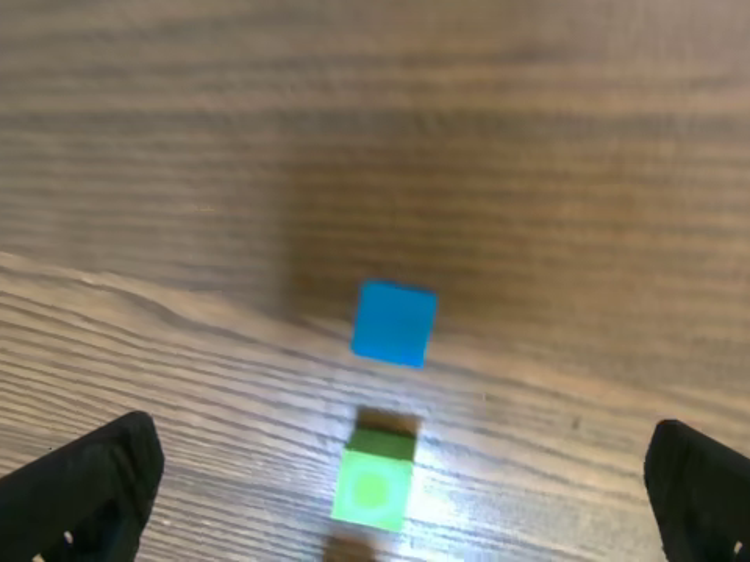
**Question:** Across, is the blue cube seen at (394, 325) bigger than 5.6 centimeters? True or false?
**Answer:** False

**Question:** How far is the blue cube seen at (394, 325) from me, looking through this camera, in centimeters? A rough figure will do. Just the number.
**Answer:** 19

